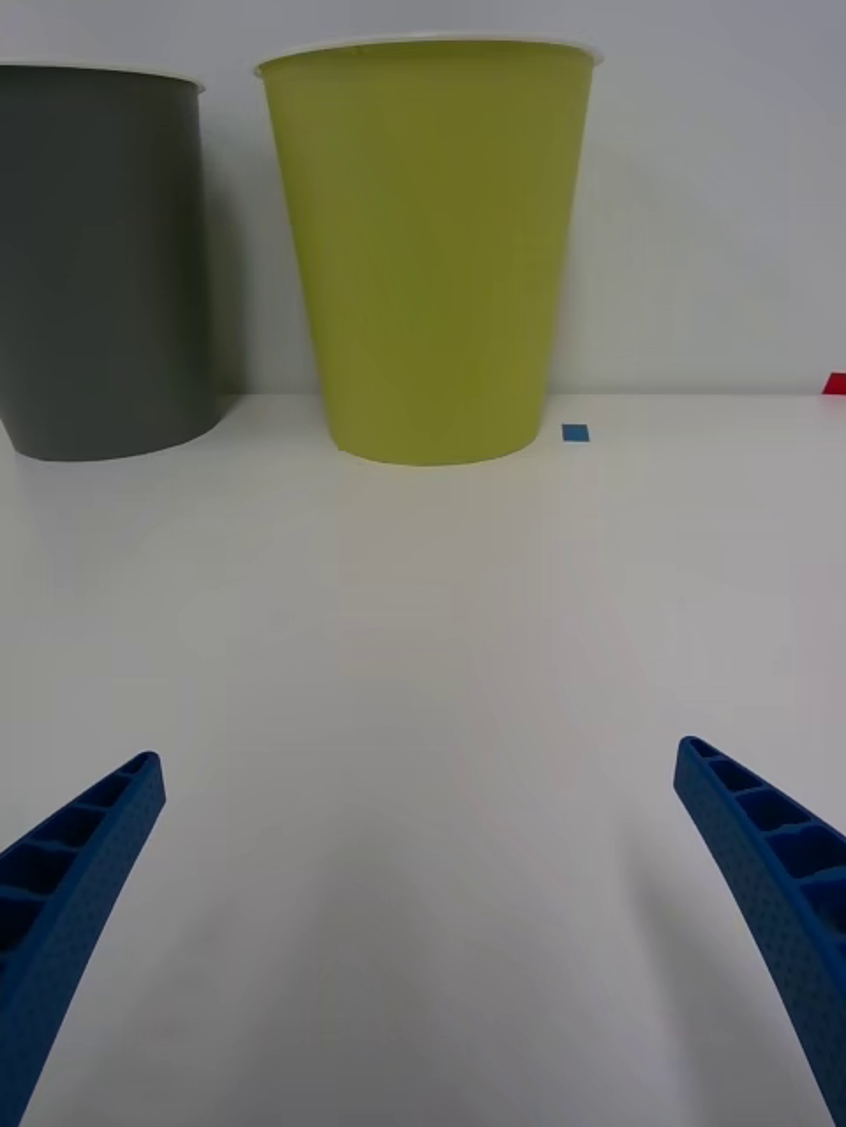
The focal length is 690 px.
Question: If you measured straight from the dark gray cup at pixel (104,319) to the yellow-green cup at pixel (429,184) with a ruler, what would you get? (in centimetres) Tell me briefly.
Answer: 23.2 centimeters

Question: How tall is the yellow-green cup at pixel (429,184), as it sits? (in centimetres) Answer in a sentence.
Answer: Its top is 22.5 centimeters up.

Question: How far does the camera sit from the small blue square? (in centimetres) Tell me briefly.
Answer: Maybe 51.8 centimeters.

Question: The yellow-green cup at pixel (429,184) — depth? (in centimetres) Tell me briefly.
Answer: 37.0 centimeters from the camera.

